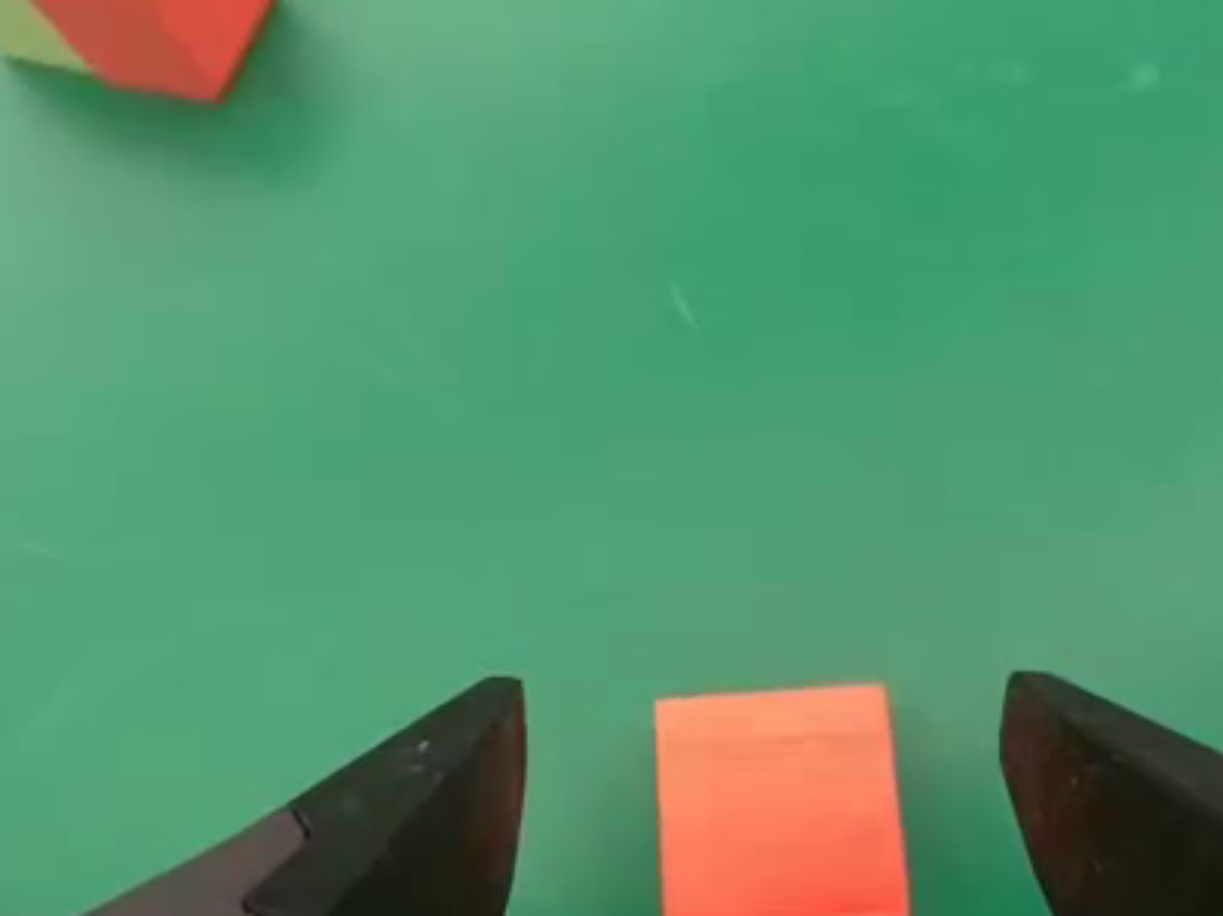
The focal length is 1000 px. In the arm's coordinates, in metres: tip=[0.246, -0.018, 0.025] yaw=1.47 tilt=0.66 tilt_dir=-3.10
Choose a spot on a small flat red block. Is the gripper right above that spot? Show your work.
Small flat red block: at (783, 807)
Where the gripper would land: (760, 749)
Gap right in the picture: about 0.003 m
Gap up in the picture: about -0.008 m
Picture right, in the arm's axes = (cos(yaw), sin(yaw)) = (cos(1.47), sin(1.47)) = (0.101, 0.995)
Picture up, in the arm's axes = (-sin(yaw), cos(yaw)) = (-0.995, 0.101)
Move = gap right * picture right + gap up * picture up = 0.003 * (0.101, 0.995) + (-0.008) * (-0.995, 0.101) = (0.008, 0.002) m
Target = tip + move = (0.246, -0.018) + (0.008, 0.002) = (0.254, -0.016) m
Length of the move = sqrt(0.008^2 + 0.002^2) = 0.008 m
Lined up (within 0.02 m)? 0.008 < 0.02, so yes
